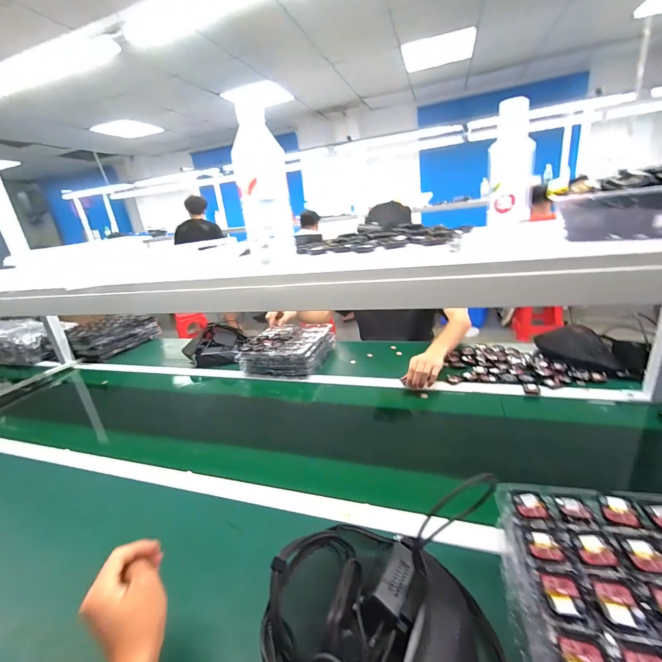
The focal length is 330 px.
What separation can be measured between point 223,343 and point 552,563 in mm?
1137

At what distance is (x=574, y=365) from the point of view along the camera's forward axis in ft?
2.947

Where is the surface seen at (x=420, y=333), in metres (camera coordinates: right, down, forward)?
(0.398, 0.012, 1.470)

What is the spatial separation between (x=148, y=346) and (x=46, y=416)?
46.5cm

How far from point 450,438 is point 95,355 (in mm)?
1385

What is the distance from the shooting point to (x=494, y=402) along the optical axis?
2.703 ft

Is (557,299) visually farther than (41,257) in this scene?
No

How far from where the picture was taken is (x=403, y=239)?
62.2cm

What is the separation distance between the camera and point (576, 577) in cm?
34.6

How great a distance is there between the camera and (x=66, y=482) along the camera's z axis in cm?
108.1

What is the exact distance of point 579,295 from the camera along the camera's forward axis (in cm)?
88.5

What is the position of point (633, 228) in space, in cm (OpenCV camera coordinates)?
(35.9, -12.2, 39.0)

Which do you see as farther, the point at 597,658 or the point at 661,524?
the point at 661,524

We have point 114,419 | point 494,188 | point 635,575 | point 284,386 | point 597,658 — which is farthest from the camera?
point 114,419

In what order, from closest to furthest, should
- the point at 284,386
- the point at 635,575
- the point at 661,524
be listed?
the point at 635,575 → the point at 661,524 → the point at 284,386

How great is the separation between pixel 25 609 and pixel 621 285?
191.1 cm

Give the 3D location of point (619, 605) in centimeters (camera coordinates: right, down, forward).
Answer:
(28.3, 26.9, 32.2)

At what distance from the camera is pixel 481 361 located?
101.1cm

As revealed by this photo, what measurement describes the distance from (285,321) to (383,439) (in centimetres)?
53.9

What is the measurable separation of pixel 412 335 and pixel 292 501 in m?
1.000

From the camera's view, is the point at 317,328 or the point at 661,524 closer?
the point at 661,524

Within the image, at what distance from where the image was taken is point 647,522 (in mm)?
395

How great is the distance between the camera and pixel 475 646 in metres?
0.381
